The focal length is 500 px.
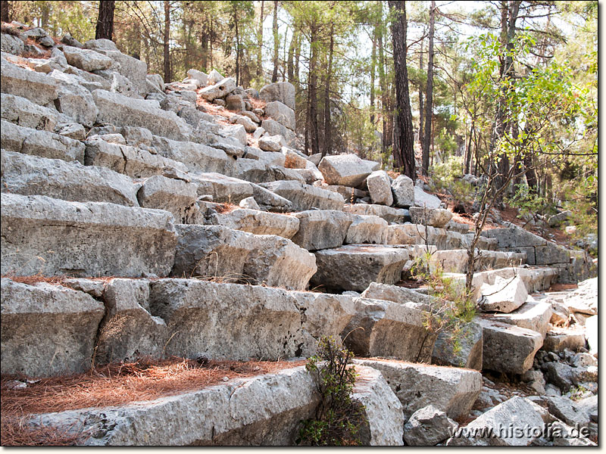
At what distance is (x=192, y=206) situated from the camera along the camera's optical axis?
5863 millimetres

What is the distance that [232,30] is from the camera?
19.7 meters

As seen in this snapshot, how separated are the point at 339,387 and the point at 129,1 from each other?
18.0m

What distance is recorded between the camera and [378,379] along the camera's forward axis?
441cm

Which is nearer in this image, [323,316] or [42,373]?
[42,373]

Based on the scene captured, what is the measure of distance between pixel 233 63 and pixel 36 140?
55.4 feet

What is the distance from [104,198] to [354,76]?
47.4ft

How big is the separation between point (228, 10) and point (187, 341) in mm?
17264

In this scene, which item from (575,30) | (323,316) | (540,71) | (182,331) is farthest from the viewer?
(575,30)

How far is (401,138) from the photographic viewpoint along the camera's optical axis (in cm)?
1616

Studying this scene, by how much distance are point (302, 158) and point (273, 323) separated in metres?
8.08

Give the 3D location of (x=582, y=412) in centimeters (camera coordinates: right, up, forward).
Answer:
(323, -214, 575)

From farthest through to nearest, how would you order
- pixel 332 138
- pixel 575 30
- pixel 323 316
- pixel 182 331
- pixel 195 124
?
pixel 332 138
pixel 575 30
pixel 195 124
pixel 323 316
pixel 182 331

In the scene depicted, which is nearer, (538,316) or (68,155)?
(68,155)

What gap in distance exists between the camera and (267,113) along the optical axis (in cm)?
1566

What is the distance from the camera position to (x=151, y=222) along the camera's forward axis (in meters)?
4.37

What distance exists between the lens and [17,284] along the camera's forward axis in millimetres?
2932

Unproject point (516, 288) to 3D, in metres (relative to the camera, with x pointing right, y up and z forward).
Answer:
(3.79, -1.09, 8.79)

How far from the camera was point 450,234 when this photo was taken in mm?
11641

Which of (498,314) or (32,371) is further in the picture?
(498,314)

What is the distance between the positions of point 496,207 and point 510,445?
1427cm

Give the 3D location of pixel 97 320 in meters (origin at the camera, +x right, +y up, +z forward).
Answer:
(-1.40, -0.64, 3.39)

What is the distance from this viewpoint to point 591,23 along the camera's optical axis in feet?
36.6
